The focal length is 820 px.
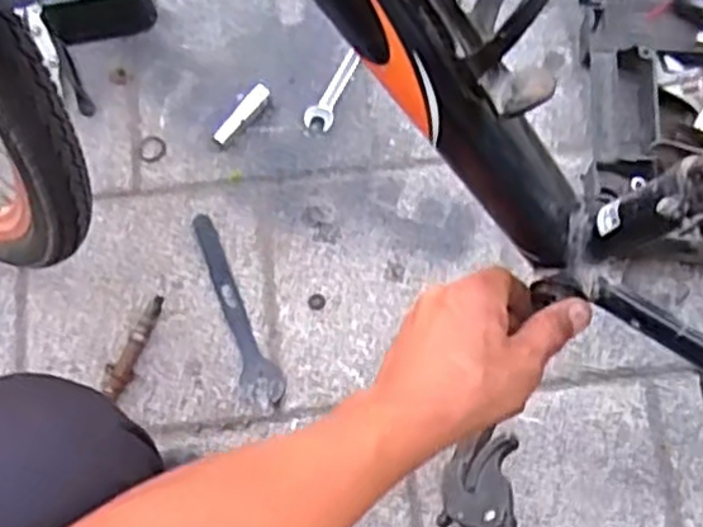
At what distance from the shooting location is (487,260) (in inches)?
33.42

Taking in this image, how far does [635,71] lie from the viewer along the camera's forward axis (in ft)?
2.894

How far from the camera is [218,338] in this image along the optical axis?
2.716 ft

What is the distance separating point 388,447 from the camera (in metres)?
0.411

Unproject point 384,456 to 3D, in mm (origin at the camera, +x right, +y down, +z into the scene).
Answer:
(17, 97, 409)

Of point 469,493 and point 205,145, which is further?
point 205,145

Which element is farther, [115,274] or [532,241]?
[115,274]

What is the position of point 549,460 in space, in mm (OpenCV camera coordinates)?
(194, 194, 799)

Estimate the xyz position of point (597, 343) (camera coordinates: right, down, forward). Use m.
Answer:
(0.249, 0.082, 0.822)

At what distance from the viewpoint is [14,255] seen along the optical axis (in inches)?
27.77

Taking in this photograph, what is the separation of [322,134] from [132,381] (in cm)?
32.3

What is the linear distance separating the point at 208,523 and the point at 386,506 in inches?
19.37

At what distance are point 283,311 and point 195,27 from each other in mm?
338

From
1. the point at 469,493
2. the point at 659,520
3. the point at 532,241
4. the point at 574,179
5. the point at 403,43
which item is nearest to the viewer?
the point at 403,43

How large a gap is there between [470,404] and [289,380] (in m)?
0.387

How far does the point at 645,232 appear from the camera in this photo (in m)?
0.471

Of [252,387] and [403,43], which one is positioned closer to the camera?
[403,43]

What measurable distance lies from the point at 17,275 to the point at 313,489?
1.889 feet

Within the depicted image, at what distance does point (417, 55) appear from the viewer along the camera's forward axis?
396mm

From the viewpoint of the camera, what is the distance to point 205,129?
884 mm

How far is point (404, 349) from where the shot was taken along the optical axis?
48.3 cm

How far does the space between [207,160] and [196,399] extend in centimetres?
25.2

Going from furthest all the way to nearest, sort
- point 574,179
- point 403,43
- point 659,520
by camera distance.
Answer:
point 574,179 → point 659,520 → point 403,43
